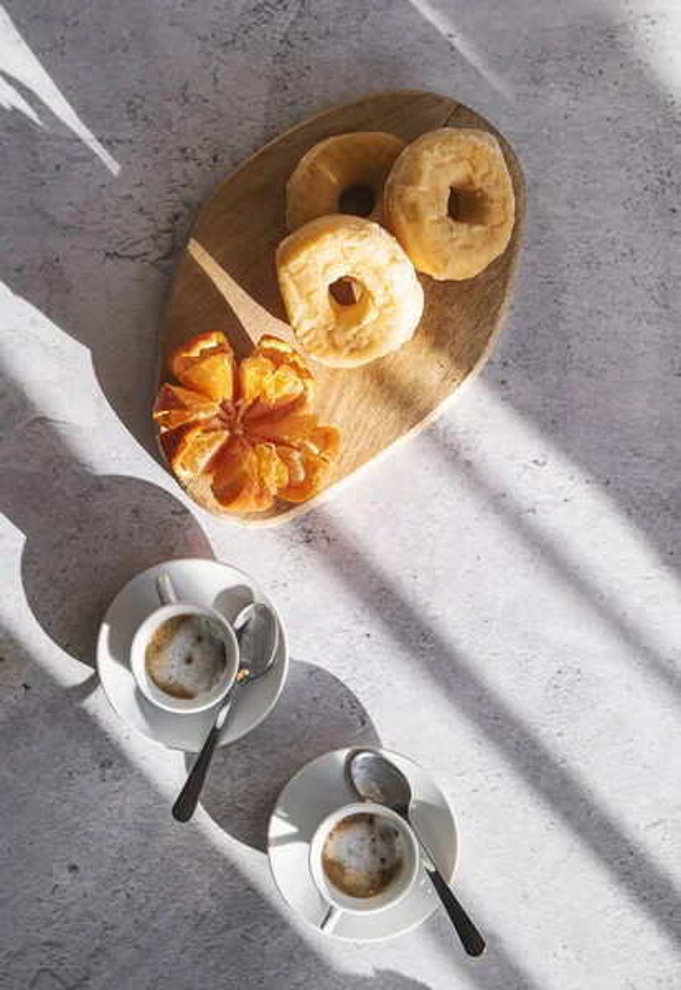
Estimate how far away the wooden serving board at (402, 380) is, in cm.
87.1
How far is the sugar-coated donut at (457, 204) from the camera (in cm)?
83.7
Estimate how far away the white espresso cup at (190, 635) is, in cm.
83.5
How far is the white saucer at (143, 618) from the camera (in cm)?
86.3
